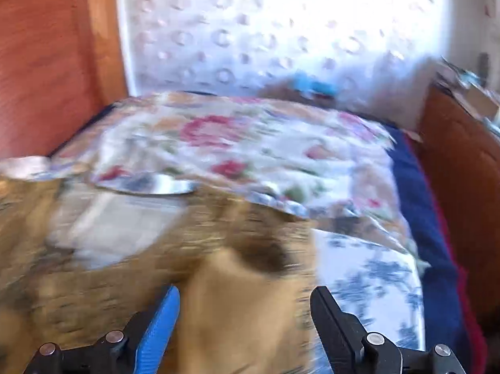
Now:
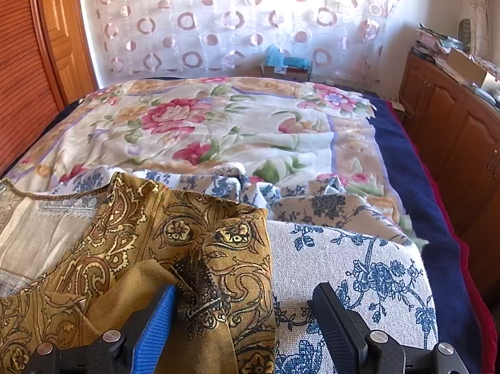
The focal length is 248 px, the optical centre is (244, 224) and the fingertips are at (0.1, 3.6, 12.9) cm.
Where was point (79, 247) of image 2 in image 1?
[172, 235]
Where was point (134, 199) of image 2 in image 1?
[217, 204]
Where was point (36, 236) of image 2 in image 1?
[124, 222]
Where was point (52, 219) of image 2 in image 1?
[139, 211]
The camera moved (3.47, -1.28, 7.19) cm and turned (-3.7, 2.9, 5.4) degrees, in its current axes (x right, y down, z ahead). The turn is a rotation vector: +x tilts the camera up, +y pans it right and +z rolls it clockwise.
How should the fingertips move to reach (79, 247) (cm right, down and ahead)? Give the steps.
Match in image 1: (172, 235)
Lens distortion: too large to triangulate
Estimated depth: about 13.7 cm
Right of the camera: about -10.9 cm
Down from the camera: about 1.6 cm
Offset = (right, down, depth) - fingertips = (-10.9, 1.6, 13.7) - (0.1, 3.6, 12.9) = (-11.0, -2.0, 0.8) cm
Is that point where the fingertips would close? no
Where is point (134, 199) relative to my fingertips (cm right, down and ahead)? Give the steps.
Match in image 1: (217, 204)
Lens distortion: too large to triangulate
Estimated depth: about 15.9 cm
Right of the camera: about -7.5 cm
Down from the camera: about -1.8 cm
Offset = (right, down, depth) - fingertips = (-7.5, -1.8, 15.9) - (0.1, 3.6, 12.9) = (-7.6, -5.4, 3.0) cm
Is that point where the fingertips would close? no
